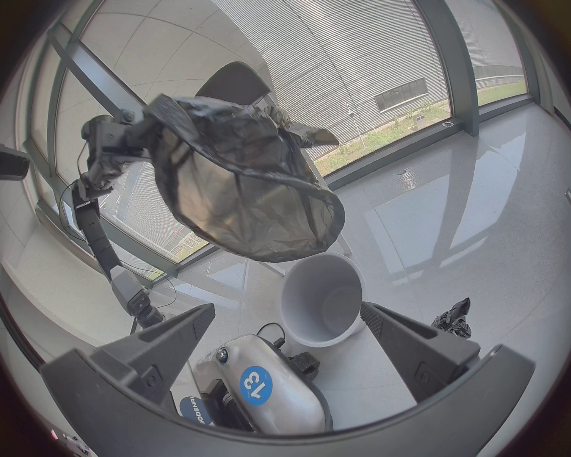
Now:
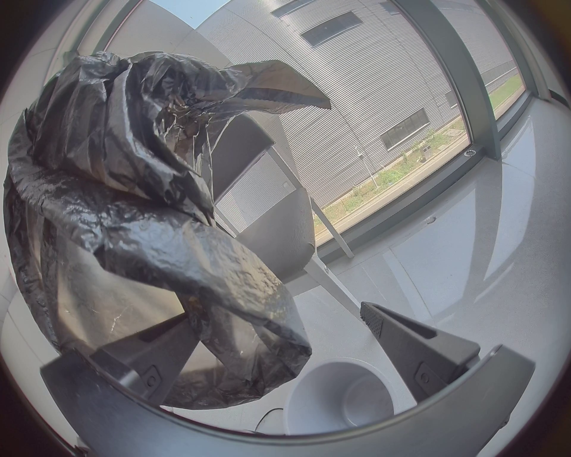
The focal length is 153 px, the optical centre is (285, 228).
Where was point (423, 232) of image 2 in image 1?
[397, 183]
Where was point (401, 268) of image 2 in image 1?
[375, 208]
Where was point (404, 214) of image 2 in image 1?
[383, 167]
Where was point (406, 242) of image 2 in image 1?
[382, 190]
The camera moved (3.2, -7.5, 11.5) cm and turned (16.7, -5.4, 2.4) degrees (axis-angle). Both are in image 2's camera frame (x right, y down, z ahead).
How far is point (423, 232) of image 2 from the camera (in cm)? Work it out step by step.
Match in image 1: (397, 183)
Lens distortion: too large to triangulate
Depth ~ 49.3 cm
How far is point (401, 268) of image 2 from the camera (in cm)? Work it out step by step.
Match in image 1: (375, 208)
Lens distortion: too large to triangulate
Depth ~ 47.8 cm
